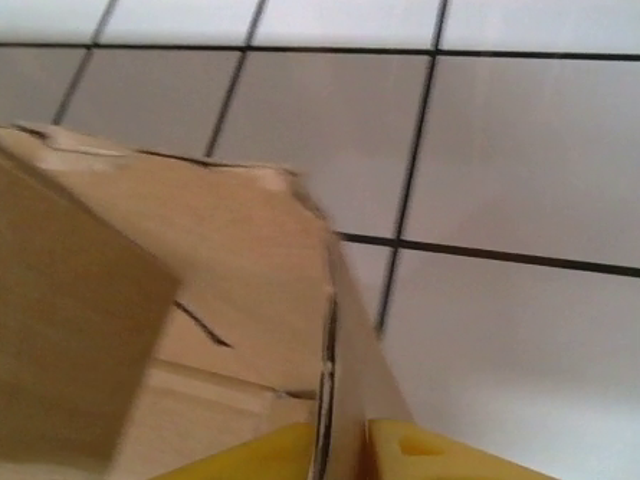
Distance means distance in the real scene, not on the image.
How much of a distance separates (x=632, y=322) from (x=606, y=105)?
0.310ft

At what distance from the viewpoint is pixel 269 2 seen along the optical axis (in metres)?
0.311

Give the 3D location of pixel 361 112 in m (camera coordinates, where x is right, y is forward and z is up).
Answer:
(0.020, 0.266, 0.060)

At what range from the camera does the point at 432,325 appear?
8.58 inches

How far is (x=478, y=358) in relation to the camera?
0.209m

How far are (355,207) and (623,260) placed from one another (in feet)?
0.352

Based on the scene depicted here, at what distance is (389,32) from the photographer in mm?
282

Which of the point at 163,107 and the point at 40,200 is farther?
the point at 163,107

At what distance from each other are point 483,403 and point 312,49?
7.46 inches

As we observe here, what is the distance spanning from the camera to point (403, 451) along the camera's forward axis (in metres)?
0.078

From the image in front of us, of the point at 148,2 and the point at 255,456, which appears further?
the point at 148,2

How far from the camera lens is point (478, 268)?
222 mm

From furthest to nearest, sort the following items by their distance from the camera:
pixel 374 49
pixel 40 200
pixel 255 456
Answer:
pixel 374 49 → pixel 40 200 → pixel 255 456

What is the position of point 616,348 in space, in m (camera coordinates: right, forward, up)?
(0.105, 0.198, -0.039)

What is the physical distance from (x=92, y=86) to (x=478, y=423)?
10.43 inches

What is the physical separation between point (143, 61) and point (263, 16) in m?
0.072

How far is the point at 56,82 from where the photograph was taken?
32.7cm

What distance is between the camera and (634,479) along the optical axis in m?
0.181

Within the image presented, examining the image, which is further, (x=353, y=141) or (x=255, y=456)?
(x=353, y=141)

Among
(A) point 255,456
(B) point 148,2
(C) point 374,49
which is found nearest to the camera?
(A) point 255,456

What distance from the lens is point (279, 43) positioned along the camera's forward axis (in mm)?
297

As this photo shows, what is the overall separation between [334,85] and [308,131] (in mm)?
28

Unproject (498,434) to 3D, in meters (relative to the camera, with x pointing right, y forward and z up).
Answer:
(0.062, 0.197, -0.068)
